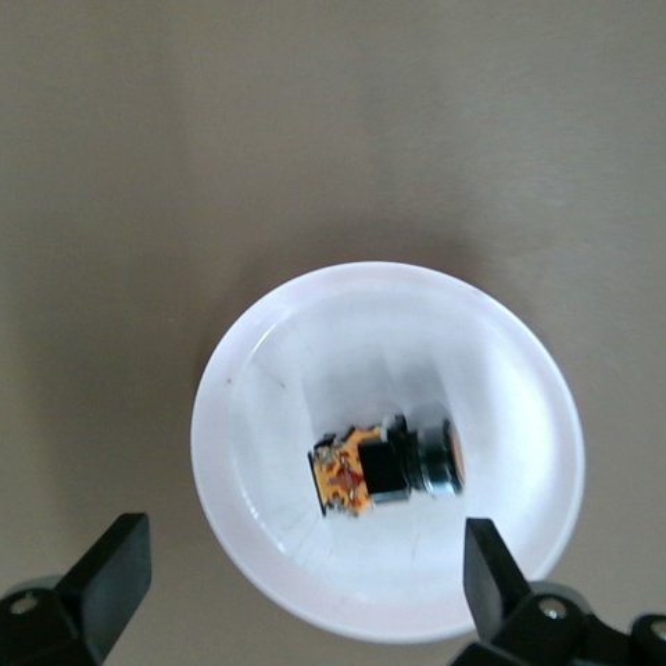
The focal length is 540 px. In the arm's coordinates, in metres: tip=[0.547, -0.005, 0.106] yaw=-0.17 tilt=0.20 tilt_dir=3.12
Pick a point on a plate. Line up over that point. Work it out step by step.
Plate: pixel (247, 403)
Where the gripper would land: (357, 439)
Gap right in the picture ≈ -0.060 m
Gap up in the picture ≈ 0.009 m
Picture right, in the arm's axes = (cos(yaw), sin(yaw)) = (cos(-0.17), sin(-0.17)) = (0.986, -0.169)
Picture up, in the arm's axes = (-sin(yaw), cos(yaw)) = (0.169, 0.986)
Move = gap right · picture right + gap up · picture up = -0.060 · (0.986, -0.169) + 0.009 · (0.169, 0.986) = (-0.058, 0.019) m
New position = tip + move = (0.547, -0.005) + (-0.058, 0.019) = (0.489, 0.014) m
Length of the move = √((-0.058)² + 0.019²) = 0.061 m
Lined up before moving (within 0.02 m)? 0.061 ≥ 0.02, so no
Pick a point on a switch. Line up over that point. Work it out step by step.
Switch: pixel (387, 468)
Where the gripper would land: (357, 439)
Gap right in the picture ≈ 0.015 m
Gap up in the picture ≈ -0.010 m
Picture right, in the arm's axes = (cos(yaw), sin(yaw)) = (cos(-0.17), sin(-0.17)) = (0.986, -0.169)
Picture up, in the arm's axes = (-sin(yaw), cos(yaw)) = (0.169, 0.986)
Move = gap right · picture right + gap up · picture up = 0.015 · (0.986, -0.169) + (-0.010) · (0.169, 0.986) = (0.013, -0.012) m
New position = tip + move = (0.547, -0.005) + (0.013, -0.012) = (0.560, -0.017) m
Length of the move = √(0.013² + (-0.012)²) = 0.018 m
Lined up before moving (within 0.02 m)? 0.018 < 0.02, so yes
